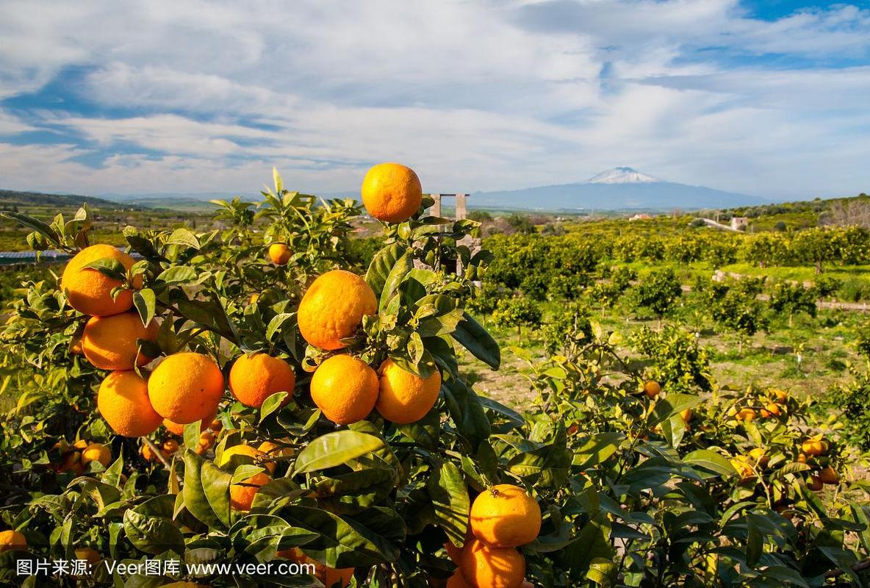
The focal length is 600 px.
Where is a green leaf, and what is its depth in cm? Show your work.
Location: (335, 450)
Opposite edges: (295, 463), (379, 439)
Size in the image = √((379 - 295)² + (463 - 439)²) = 87 px
Actual size ≈ 8.4 cm
Distance = focal length · actual size / size in the image = 600 · 8.4 / 87 = 57.9 cm
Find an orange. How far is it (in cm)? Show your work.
Location: (334, 309)
Opposite edges: (306, 340), (362, 278)
Size in the image = √((362 - 306)² + (340 - 278)²) = 84 px
Actual size ≈ 8.3 cm
Distance = focal length · actual size / size in the image = 600 · 8.3 / 84 = 59.3 cm
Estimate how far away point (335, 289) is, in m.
0.593
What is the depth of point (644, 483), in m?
0.729
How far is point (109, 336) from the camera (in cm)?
61.1
